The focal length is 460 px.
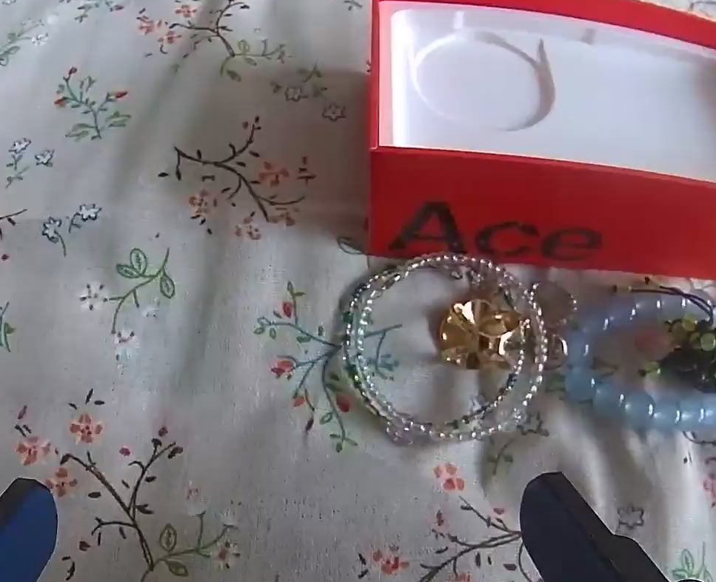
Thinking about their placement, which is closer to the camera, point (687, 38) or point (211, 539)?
point (211, 539)

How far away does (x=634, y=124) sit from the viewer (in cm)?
17.6

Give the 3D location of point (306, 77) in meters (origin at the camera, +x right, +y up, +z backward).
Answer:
(-0.021, 0.093, -0.222)

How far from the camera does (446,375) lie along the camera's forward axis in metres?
0.174

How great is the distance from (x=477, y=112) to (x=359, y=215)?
0.186 ft

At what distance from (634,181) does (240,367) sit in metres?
0.134

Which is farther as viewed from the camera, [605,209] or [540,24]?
[540,24]

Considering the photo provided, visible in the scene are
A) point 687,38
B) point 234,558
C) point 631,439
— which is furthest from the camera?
point 687,38

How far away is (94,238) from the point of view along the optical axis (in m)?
0.180

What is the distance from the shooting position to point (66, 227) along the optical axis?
0.590ft

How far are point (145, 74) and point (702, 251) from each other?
239 millimetres

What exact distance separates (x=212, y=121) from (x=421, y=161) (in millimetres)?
103

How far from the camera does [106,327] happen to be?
0.169 meters

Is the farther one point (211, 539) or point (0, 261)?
point (0, 261)

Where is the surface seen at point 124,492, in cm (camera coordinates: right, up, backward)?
(-7.0, -6.2, -14.6)

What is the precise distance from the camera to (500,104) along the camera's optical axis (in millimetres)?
180

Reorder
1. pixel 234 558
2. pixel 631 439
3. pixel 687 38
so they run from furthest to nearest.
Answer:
pixel 687 38 > pixel 631 439 > pixel 234 558

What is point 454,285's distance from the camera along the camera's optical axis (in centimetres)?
18.9

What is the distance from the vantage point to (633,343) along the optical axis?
177mm

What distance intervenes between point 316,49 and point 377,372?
149 mm

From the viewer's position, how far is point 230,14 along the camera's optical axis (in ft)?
0.766

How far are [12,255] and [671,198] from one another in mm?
228

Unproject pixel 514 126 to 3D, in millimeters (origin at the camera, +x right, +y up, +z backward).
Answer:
(55, 56, -175)
